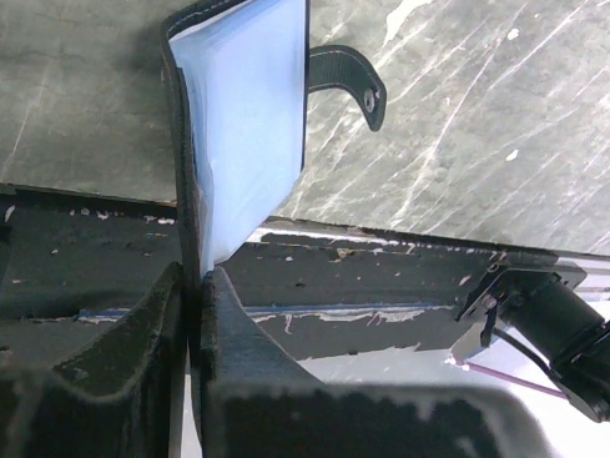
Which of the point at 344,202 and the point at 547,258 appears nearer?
the point at 344,202

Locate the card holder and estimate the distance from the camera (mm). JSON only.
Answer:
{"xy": [245, 104], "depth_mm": 190}

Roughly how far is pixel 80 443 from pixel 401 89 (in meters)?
0.264

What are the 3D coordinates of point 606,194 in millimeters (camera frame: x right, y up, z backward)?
(272, 33, -536)

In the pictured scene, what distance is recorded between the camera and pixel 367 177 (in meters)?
0.314

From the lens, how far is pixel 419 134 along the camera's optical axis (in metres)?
0.313

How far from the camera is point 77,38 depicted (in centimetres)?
16.9

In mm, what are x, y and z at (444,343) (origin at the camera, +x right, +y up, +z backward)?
(134, -112, -559)

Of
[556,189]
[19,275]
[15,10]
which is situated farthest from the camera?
[556,189]

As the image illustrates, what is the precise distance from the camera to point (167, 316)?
0.321 feet

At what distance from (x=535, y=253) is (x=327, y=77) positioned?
1.223 feet

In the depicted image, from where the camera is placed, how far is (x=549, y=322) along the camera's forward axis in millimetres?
534

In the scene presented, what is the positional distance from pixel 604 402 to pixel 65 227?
1.496 feet

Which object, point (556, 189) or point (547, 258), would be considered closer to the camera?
point (556, 189)

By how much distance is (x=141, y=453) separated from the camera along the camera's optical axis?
0.052 metres

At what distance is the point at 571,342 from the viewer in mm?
519

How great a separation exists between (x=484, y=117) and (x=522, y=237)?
0.190 meters

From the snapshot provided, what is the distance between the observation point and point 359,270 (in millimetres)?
379
